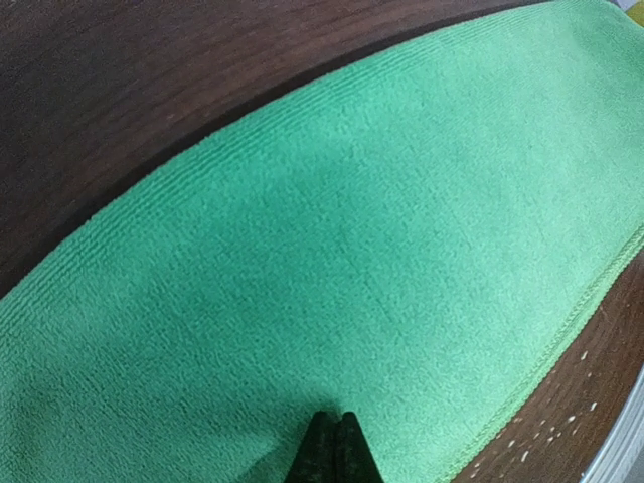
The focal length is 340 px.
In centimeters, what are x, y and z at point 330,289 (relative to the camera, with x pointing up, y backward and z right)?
(-1.0, -9.4, 0.0)

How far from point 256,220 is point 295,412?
0.055 meters

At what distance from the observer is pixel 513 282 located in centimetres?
11.7

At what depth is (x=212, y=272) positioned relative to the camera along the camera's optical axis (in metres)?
0.085

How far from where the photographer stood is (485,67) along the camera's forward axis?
122 millimetres

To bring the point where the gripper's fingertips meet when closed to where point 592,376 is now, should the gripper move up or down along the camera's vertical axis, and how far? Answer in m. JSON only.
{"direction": "down", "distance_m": 0.027}

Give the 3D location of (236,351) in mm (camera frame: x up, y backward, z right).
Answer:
(-27, -85, -25)

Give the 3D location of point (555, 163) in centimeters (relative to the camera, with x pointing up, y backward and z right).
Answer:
(4.2, -13.3, 10.8)

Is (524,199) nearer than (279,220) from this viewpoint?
No

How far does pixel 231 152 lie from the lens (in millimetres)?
88

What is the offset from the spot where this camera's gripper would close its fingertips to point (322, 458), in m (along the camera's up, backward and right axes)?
(0.006, 0.025, -0.003)

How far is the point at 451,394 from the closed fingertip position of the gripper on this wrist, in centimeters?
4.3

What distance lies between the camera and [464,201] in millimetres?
111

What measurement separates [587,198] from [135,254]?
0.651 feet

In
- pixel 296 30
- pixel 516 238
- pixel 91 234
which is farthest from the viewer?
pixel 516 238

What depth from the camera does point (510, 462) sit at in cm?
13.5

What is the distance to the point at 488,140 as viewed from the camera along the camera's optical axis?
118 mm

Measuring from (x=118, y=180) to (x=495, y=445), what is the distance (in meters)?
0.183

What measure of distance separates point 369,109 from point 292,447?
10.7 centimetres

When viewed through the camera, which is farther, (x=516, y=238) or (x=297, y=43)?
(x=516, y=238)

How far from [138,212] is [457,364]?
110mm

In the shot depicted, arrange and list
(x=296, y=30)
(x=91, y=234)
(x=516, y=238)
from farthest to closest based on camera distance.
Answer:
(x=516, y=238)
(x=296, y=30)
(x=91, y=234)

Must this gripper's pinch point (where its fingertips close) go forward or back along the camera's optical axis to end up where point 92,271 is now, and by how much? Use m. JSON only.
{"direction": "back", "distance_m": 0.018}

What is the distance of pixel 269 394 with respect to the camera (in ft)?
0.285

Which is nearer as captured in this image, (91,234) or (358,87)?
(91,234)

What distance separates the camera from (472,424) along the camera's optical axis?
0.110 metres
